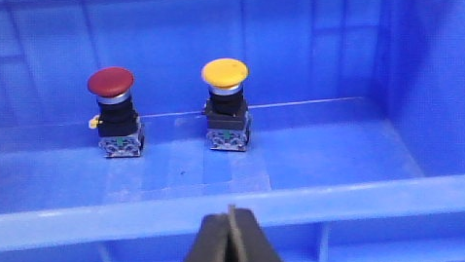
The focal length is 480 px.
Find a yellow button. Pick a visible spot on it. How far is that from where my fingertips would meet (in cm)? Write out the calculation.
Where the fingertips would meet: at (229, 247), depth ≈ 11.7 cm
Yellow button: at (224, 73), depth ≈ 38.4 cm
Ahead = object depth − fingertip depth = 38.4 − 11.7 = 26.7 cm
Right of the fingertips ≈ -0.3 cm
Down from the fingertips ≈ -6.7 cm
Distance = √(ahead² + right² + down²) = √(26.7² + (-0.3)² + (-6.7)²) = 27.5 cm
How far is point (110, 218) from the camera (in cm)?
14.3
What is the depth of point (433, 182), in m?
0.145
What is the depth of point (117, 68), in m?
0.402
